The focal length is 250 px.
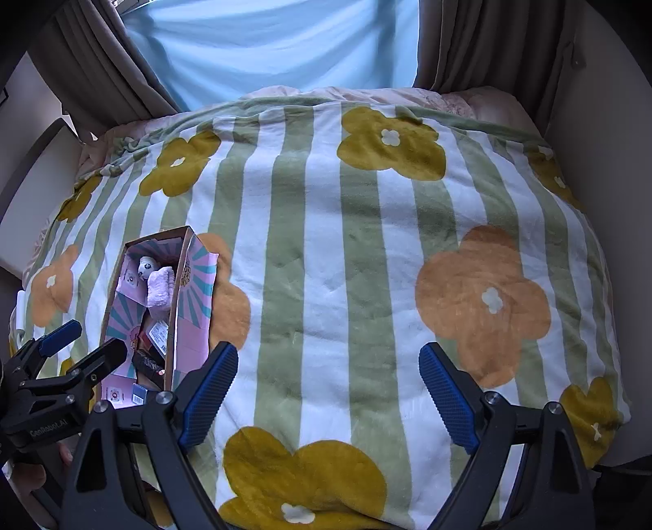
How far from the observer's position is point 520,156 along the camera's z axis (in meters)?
0.494

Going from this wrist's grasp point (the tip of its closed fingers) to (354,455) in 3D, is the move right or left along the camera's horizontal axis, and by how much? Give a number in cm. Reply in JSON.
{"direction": "right", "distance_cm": 3.7}

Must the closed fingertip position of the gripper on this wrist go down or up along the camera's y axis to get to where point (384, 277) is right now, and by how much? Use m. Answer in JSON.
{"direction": "up", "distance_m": 0.035}

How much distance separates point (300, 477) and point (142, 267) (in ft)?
1.447

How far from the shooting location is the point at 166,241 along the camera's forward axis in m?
0.382

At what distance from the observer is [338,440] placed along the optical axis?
0.948 ft

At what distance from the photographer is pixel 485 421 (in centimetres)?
5.9

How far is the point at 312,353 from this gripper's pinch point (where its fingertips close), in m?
0.255

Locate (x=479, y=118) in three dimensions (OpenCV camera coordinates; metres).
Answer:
(0.470, -0.487, 0.536)

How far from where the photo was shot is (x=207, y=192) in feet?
1.625

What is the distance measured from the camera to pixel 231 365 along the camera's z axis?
0.351 ft

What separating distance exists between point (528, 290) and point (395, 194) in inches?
12.60

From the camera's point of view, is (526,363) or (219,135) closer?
(526,363)

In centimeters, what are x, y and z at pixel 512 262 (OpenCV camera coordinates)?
(35.5, -2.6, 37.3)

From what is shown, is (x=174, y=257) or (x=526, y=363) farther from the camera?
(x=174, y=257)

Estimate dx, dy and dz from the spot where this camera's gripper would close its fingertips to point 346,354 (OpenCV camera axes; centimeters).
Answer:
(3.0, 8.2, 23.6)

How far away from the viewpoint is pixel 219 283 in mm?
427

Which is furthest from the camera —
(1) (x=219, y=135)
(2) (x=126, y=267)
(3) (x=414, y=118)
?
(1) (x=219, y=135)

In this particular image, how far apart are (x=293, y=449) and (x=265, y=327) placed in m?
0.200

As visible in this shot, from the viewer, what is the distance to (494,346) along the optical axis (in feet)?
1.073

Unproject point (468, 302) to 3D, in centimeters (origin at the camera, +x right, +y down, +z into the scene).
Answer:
(24.2, 4.4, 36.7)

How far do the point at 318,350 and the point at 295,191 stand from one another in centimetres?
30.3

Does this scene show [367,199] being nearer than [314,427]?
No

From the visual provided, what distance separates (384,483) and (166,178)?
0.773 meters

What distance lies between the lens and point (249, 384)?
353 millimetres

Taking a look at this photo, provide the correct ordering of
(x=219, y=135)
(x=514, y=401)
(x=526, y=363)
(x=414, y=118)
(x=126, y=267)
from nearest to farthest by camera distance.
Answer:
(x=514, y=401), (x=526, y=363), (x=126, y=267), (x=414, y=118), (x=219, y=135)

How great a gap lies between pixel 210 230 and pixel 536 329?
671 mm
